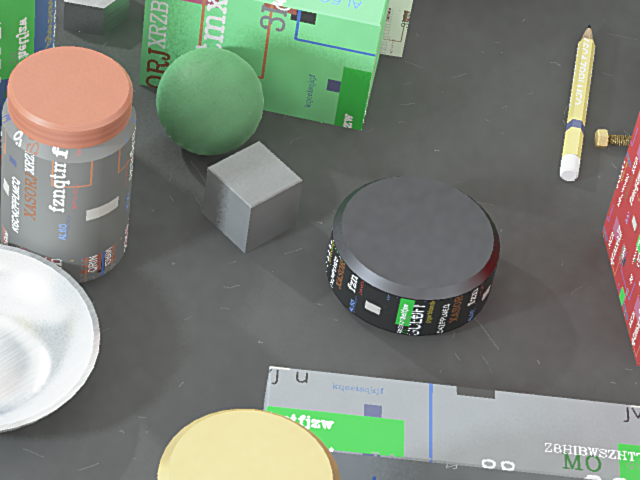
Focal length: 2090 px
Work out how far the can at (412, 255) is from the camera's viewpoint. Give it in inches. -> 40.6 inches
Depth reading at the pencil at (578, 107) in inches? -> 45.7 inches
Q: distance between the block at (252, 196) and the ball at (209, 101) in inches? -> 2.4 inches
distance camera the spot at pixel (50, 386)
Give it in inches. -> 38.7 inches
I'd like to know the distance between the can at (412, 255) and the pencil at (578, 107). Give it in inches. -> 7.1 inches
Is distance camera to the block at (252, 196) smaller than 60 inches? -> yes
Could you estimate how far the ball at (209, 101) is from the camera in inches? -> 42.2 inches
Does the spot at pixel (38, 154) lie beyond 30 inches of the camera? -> yes
